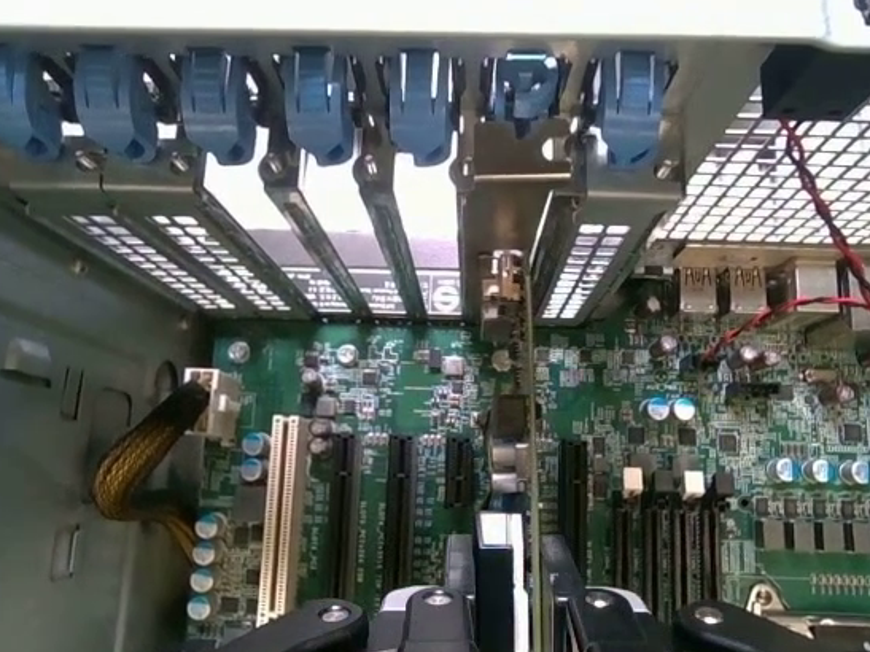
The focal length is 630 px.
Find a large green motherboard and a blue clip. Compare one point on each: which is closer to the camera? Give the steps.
Large green motherboard: pixel (800, 551), depth ≈ 21.6 cm
Blue clip: pixel (16, 110), depth ≈ 12.0 cm
Compare the depths: 12.0 < 21.6
Closer to the camera: blue clip
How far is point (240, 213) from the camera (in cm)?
14.8
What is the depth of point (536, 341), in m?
0.236
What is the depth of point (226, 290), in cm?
20.3
